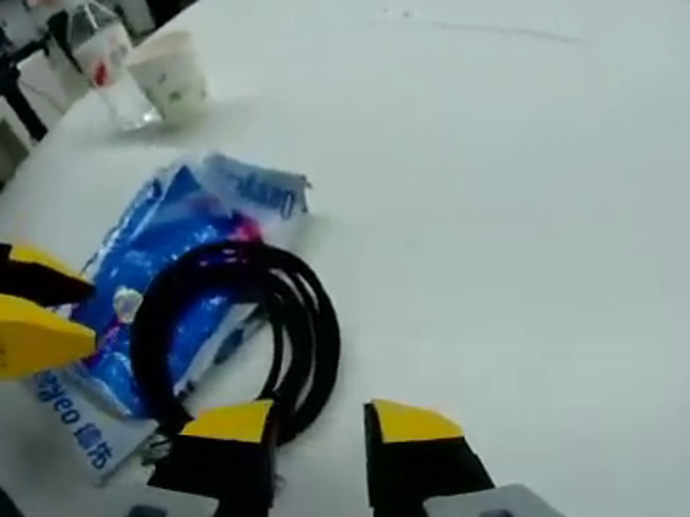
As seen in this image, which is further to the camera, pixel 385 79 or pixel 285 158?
pixel 385 79

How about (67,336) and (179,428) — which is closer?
(67,336)

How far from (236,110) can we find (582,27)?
17.35 inches

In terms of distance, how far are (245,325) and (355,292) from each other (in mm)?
60

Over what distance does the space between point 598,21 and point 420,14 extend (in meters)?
0.26

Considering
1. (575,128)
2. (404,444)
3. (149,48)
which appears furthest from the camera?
(149,48)

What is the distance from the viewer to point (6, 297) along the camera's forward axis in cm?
9.1

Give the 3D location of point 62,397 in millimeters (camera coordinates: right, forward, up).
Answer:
(-164, 161, -88)

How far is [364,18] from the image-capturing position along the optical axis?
399 mm

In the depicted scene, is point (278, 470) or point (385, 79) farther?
point (385, 79)

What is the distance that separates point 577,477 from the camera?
0.12 m

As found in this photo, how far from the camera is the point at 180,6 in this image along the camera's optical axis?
2537mm

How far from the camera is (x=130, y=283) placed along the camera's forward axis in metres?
0.19

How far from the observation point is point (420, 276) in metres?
0.19

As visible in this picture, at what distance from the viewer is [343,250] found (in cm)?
20.9

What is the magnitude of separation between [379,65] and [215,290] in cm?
26.3

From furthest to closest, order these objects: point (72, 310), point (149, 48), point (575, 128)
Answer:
point (149, 48)
point (575, 128)
point (72, 310)

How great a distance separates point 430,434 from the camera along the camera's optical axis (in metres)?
0.09

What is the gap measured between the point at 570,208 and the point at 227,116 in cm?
29.2

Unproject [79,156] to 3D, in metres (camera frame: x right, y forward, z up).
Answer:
(-0.310, 0.340, 0.115)

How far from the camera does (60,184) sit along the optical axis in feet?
1.04

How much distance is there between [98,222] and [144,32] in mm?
3971

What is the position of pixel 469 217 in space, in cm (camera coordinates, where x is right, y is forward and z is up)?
(7.3, 20.7, 2.3)
